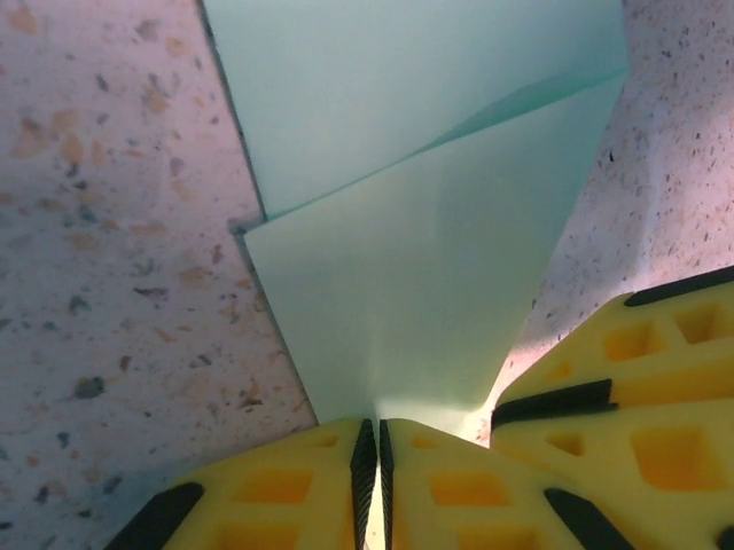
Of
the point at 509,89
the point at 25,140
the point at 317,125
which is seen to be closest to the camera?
the point at 25,140

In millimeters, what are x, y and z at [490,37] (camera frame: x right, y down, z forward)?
(24, -47, 88)

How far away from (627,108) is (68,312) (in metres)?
0.137

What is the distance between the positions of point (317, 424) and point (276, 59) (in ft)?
0.211

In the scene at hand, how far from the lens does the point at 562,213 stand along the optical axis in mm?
114

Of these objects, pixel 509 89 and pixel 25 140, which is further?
pixel 509 89

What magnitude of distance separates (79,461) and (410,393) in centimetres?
6.1

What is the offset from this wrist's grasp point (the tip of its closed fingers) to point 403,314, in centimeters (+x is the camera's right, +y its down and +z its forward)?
(0.6, -2.6, -0.2)

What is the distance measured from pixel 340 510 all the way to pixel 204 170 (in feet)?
0.164

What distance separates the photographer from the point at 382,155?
0.263 ft

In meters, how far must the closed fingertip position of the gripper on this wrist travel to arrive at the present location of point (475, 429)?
0.035

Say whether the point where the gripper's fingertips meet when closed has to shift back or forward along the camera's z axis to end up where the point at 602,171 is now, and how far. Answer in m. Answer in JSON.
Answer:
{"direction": "forward", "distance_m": 0.028}

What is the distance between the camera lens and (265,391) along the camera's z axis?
0.078 meters

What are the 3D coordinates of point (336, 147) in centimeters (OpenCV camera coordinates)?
(-0.5, -2.1, 7.5)

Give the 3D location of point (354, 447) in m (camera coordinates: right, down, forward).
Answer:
(-0.002, 0.029, 0.074)

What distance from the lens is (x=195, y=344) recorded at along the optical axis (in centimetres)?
6.9

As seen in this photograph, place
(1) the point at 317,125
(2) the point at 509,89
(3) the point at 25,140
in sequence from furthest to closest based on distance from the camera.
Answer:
(2) the point at 509,89 → (1) the point at 317,125 → (3) the point at 25,140

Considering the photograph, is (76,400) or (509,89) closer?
(76,400)

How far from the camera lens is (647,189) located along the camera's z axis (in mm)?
137

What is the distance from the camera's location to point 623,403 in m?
0.076

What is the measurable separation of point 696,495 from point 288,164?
71 mm

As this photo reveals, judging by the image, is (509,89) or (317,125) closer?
(317,125)

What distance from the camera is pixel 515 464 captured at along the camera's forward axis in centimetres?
6.8

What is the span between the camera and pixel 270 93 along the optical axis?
0.066m

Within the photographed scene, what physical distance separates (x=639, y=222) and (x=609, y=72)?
1.97 inches

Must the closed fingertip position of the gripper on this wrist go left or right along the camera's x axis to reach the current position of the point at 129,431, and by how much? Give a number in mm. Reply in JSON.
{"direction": "left", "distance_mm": 37}

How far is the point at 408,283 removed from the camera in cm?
9.0
